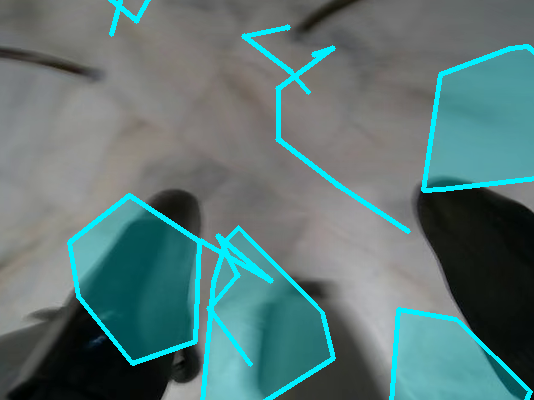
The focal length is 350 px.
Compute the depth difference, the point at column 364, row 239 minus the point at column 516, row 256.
538 millimeters
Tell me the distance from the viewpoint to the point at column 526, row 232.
66 millimeters
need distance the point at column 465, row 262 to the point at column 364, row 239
540 millimeters
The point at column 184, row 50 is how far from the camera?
743 millimeters
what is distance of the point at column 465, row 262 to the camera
79 millimeters
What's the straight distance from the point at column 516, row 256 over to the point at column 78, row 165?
798 millimeters
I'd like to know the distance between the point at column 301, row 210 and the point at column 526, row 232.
556 millimeters
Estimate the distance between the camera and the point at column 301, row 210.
621 millimeters
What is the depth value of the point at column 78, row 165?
722 millimeters
